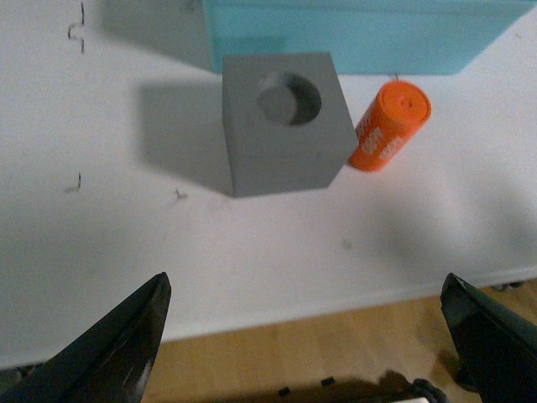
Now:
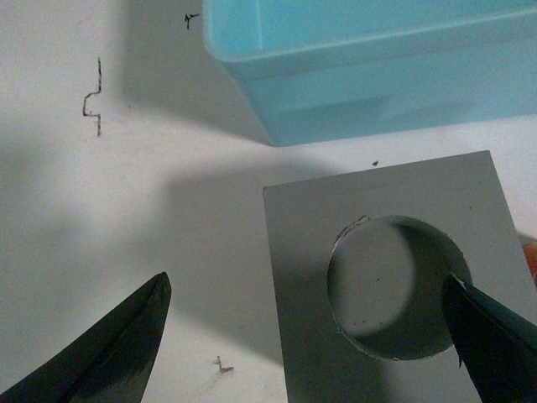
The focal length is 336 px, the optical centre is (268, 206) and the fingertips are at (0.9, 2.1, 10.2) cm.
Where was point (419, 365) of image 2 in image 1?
[301, 126]
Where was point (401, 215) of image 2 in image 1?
[291, 73]
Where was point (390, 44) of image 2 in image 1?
out of view
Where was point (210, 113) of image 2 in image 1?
[170, 47]
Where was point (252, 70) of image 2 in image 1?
out of view
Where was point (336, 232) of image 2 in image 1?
[259, 76]
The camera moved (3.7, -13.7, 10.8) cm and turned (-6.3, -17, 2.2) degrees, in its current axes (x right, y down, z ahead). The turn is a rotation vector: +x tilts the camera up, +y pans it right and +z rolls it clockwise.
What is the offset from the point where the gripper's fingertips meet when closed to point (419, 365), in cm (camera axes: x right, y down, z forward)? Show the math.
Same point in image 1: (301, 126)
Lens distortion: small
With the camera's turn undone = (301, 126) rotated by (6.3, 17, -2.2) degrees = (407, 74)
Disparity in y = 74 − 365 = -291 px
Pixels from centre = 74 − 206 = -132 px
Depth = (focal length × move down − pixels from centre × move ahead) ÷ disparity = (336 × (-13.7) − (-132) × 10.8) ÷ (-291) = (-4603.2 − (-1425.6)) ÷ (-291) = -3177.6 ÷ (-291) = 10.9 cm
Right of the camera = (x − centre x) × depth ÷ focal length = (419 − 268) × 10.9 ÷ 336 = 4.9 cm
Down from the camera = (y − centre y) × depth ÷ focal length = (365 − 206) × 10.9 ÷ 336 = 5.2 cm
Offset = (right, down, depth) − fingertips = (4.9, 5.2, 10.9) − (0.9, 2.1, 10.2) = (4.0, 3.1, 0.7) cm
Would the fingertips close on that exact spot? no
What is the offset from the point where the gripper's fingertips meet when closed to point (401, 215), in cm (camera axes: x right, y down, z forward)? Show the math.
Same point in image 1: (291, 73)
Lens distortion: small
With the camera's turn undone = (291, 73) rotated by (6.3, 17, -2.2) degrees = (394, 14)
Disparity in y = 14 − 215 = -201 px
Pixels from centre = 14 − 206 = -192 px
Depth = (focal length × move down − pixels from centre × move ahead) ÷ disparity = (336 × (-13.7) − (-192) × 10.8) ÷ (-201) = (-4603.2 − (-2073.6)) ÷ (-201) = -2529.6 ÷ (-201) = 12.6 cm
Right of the camera = (x − centre x) × depth ÷ focal length = (401 − 268) × 12.6 ÷ 336 = 5.0 cm
Down from the camera = (y − centre y) × depth ÷ focal length = (215 − 206) × 12.6 ÷ 336 = 0.3 cm
Offset = (right, down, depth) − fingertips = (5.0, 0.3, 12.6) − (0.9, 2.1, 10.2) = (4.1, -1.8, 2.4) cm
Would the fingertips close on that exact spot? no
